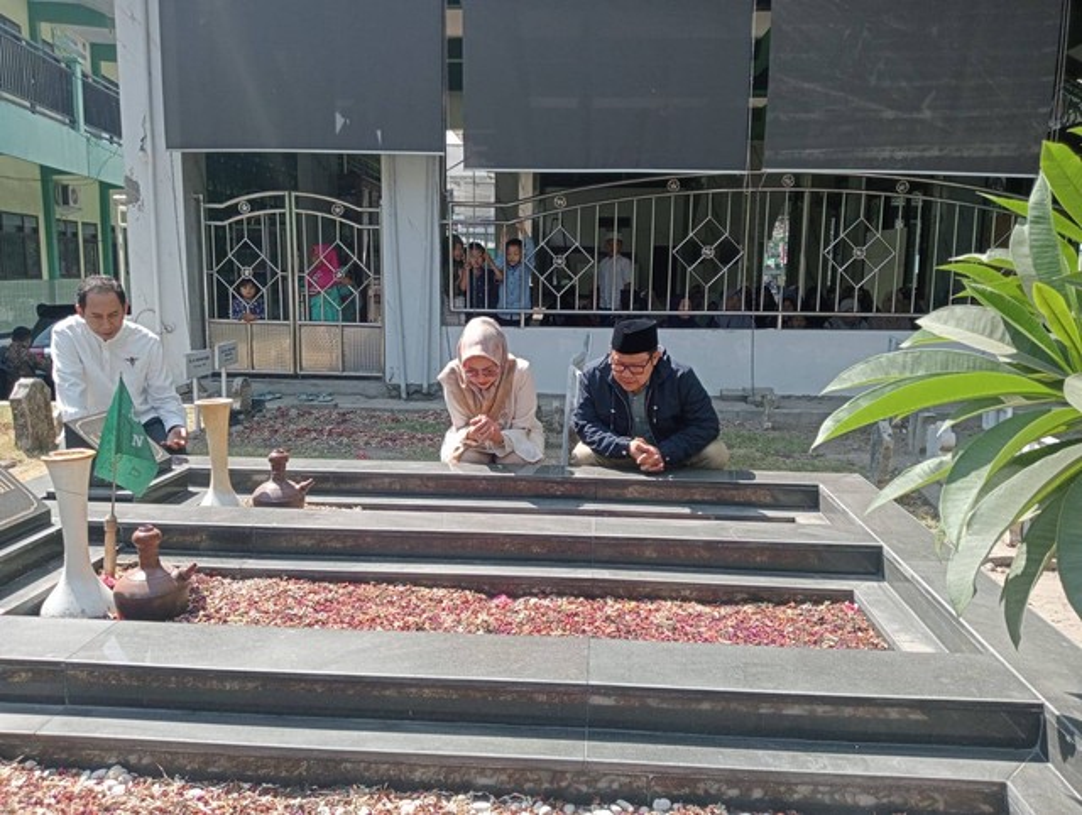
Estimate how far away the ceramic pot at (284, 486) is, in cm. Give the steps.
Opposite edges: (256, 487), (311, 487)
True span ≈ 25.8 cm
Apparent span = 311 - 256 = 55 px
Focal length ≈ 840 px
Depth = focal length * true span / apparent span = 840 * 25.8 / 55 = 394.0 cm
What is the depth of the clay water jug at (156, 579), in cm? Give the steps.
Opposite edges: (153, 525), (153, 621)
True span ≈ 33.8 cm
Apparent span = 621 - 525 = 96 px
Depth = focal length * true span / apparent span = 840 * 33.8 / 96 = 295.7 cm
